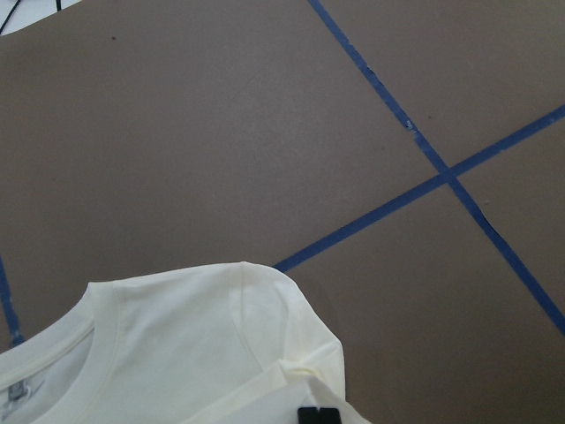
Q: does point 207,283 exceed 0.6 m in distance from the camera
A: No.
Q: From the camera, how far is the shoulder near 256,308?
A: 0.333 m.
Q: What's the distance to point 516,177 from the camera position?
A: 0.356 m.
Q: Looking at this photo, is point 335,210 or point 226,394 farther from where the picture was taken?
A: Point 335,210.
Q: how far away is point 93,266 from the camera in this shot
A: 0.364 m.
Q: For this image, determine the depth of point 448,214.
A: 0.350 m.
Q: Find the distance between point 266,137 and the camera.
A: 0.394 m.
